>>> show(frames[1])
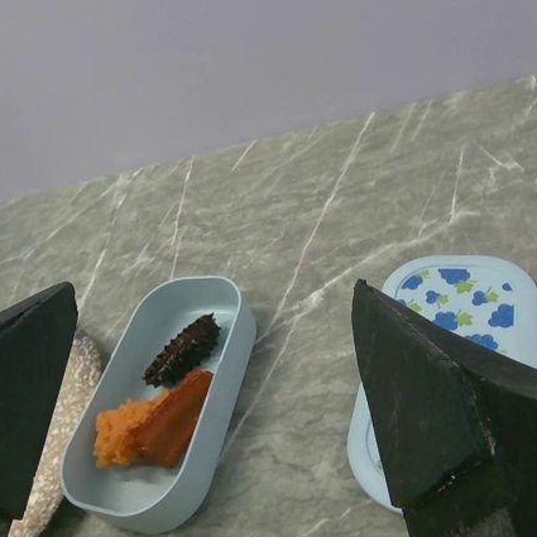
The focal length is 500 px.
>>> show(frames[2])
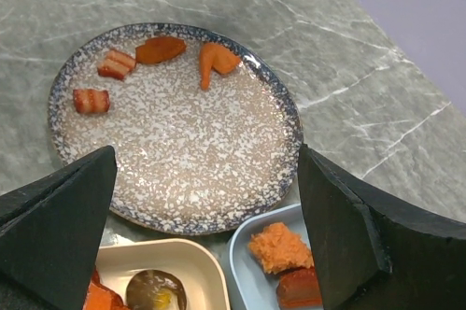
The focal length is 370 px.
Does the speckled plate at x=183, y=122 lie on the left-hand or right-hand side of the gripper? left
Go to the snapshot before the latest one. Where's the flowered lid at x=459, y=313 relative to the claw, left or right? right
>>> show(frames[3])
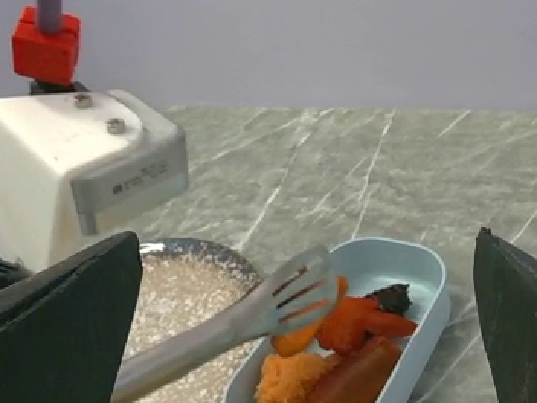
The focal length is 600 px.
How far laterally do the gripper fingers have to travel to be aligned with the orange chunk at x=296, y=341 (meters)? left by 0.012 meters
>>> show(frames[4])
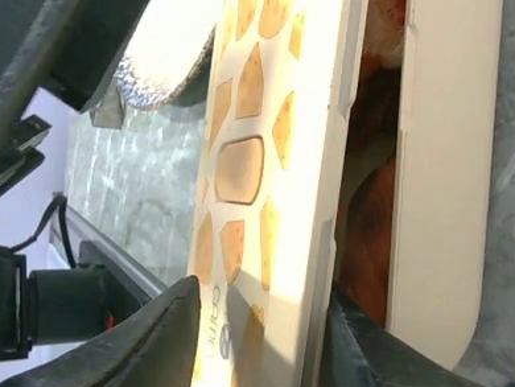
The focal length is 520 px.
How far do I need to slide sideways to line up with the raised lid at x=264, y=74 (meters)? right by 0.002 meters
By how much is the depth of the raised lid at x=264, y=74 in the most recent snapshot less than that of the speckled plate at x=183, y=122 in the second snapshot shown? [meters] 0.257 meters
